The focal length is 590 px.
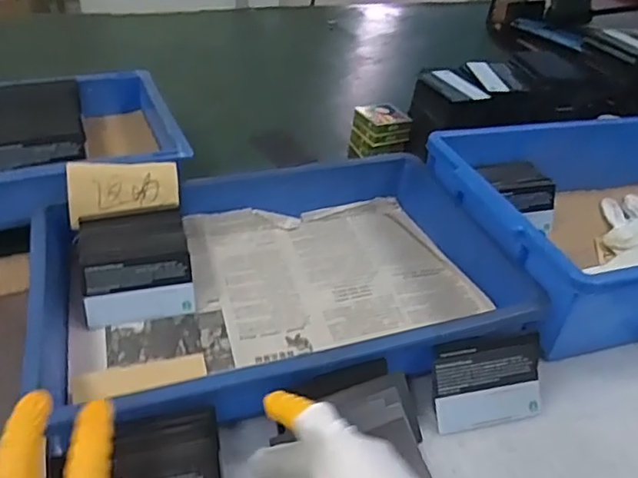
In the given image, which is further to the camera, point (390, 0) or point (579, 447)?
point (390, 0)

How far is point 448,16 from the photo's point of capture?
205.9 cm

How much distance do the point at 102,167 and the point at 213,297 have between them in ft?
0.479

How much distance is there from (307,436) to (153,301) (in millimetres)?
226

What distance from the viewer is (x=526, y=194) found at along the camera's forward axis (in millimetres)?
601

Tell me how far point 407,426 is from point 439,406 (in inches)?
1.18

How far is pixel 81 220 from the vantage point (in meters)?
0.505

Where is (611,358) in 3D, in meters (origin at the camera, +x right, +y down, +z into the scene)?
(0.242, 0.099, 0.486)

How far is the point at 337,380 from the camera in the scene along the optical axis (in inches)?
15.90

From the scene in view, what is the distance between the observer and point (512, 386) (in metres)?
0.440

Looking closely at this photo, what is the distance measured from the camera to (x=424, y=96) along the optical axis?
0.712 meters

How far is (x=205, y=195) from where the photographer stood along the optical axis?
570mm

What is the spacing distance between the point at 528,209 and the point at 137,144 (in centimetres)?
43.5

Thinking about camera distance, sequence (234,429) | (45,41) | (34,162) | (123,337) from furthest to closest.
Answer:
(45,41) > (34,162) > (123,337) > (234,429)

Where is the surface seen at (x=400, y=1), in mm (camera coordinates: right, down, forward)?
(290, -844, 2085)

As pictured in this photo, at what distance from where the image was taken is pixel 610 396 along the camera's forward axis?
45.6cm

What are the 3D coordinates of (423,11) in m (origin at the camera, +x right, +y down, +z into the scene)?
(0.359, -0.785, 2.027)

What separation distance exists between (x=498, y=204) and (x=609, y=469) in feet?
0.708

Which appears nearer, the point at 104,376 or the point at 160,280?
the point at 104,376

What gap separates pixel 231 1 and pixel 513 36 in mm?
726

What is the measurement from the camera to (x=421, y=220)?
23.41 inches

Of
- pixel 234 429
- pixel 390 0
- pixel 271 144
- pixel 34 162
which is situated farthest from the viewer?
pixel 390 0

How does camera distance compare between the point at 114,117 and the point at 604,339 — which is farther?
the point at 114,117
